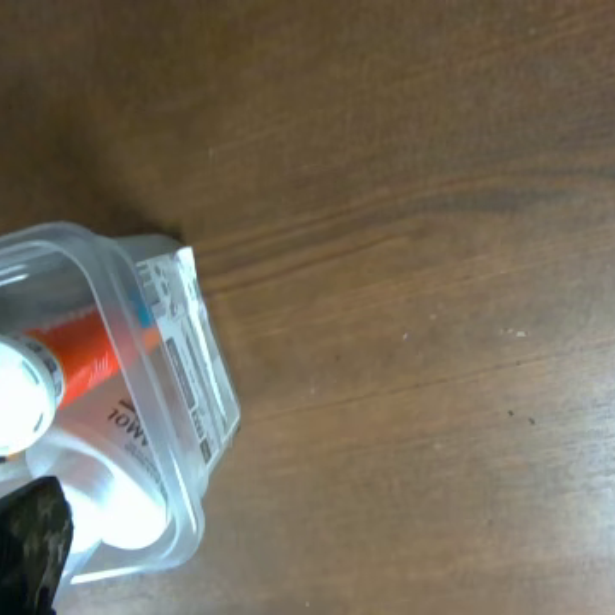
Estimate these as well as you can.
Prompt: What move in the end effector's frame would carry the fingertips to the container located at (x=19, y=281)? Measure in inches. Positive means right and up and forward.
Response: [-6.7, -1.6, 8.0]

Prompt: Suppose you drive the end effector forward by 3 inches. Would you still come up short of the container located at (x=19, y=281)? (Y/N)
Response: Y.

